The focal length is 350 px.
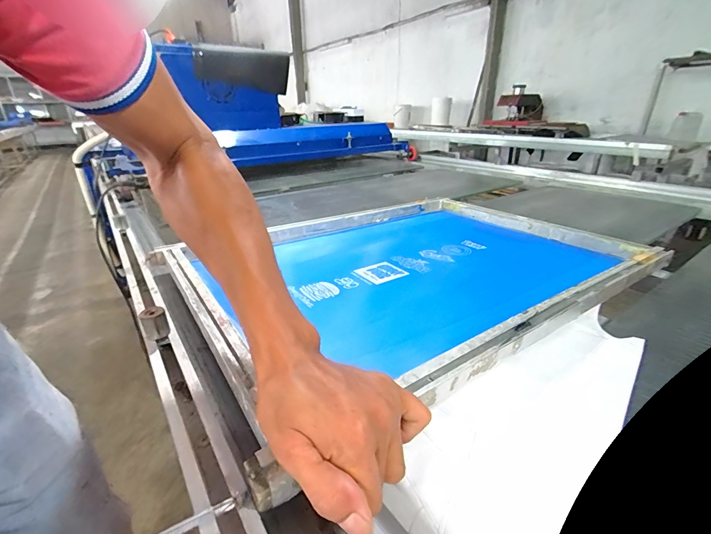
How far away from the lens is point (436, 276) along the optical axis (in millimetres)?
551

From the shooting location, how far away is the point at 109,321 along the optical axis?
5.802 feet

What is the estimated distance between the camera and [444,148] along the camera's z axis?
2676 mm

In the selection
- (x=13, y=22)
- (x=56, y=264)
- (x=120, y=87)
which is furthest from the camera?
(x=56, y=264)

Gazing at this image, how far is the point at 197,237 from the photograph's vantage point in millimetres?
310

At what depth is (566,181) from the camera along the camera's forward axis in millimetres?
1126

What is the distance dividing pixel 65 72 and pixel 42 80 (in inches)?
0.62

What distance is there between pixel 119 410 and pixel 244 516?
4.164ft

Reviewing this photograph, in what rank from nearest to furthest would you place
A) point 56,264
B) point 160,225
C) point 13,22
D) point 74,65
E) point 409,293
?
point 13,22, point 74,65, point 409,293, point 160,225, point 56,264

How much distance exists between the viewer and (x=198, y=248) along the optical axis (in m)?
0.313

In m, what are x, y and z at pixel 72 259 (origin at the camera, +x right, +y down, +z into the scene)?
(-1.733, -0.047, 2.141)

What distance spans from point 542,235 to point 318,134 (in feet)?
3.406

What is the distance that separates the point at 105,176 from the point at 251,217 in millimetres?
1317

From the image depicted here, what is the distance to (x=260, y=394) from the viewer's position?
23.8cm

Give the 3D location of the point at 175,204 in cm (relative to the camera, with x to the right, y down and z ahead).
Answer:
(-16.6, -5.7, 32.1)

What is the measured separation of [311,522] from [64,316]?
2190 millimetres

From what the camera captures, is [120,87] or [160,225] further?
[160,225]

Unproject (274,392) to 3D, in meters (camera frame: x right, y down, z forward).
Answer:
(-0.053, 0.082, 0.229)

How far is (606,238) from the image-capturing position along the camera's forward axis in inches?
24.23

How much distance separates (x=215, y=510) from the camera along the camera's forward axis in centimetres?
21.0

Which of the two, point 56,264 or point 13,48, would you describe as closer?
point 13,48

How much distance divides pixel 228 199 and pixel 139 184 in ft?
2.867

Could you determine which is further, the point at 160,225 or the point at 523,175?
the point at 523,175
